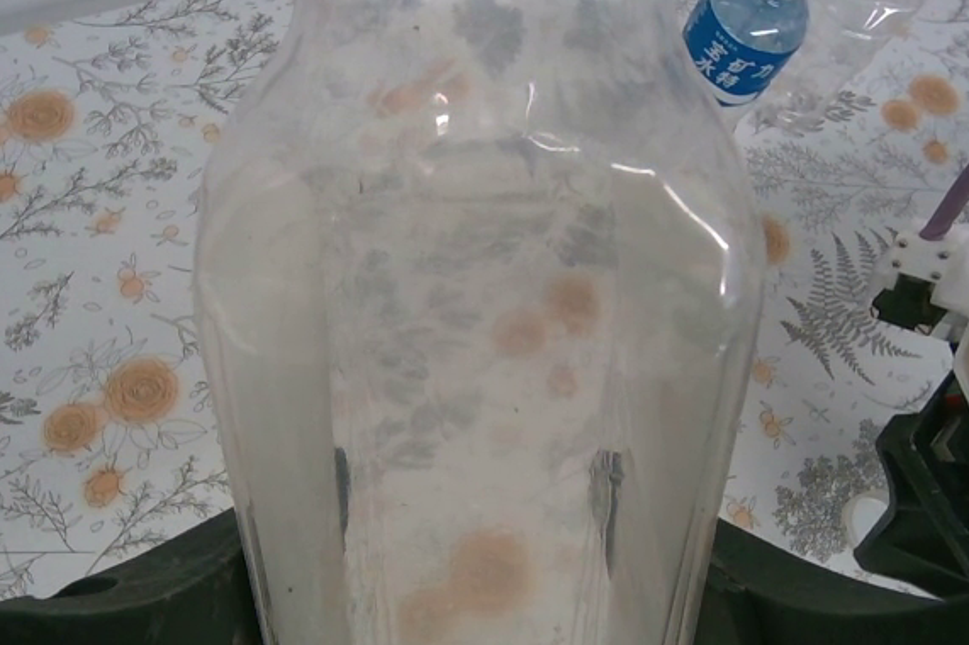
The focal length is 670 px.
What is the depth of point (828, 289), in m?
0.449
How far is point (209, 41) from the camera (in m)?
0.457
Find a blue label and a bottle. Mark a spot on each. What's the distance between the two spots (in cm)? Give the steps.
Blue label: pixel (737, 70), depth ≈ 37.0 cm
Bottle: pixel (745, 29), depth ≈ 35.5 cm
Offset across the image ≈ 1.5 cm
Depth offset = 37.0 - 35.5 = 1.5 cm
Straight-line distance = √(offset across the image² + depth offset²) = √(1.5² + 1.5²) = 2.1 cm
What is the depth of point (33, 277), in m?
0.390
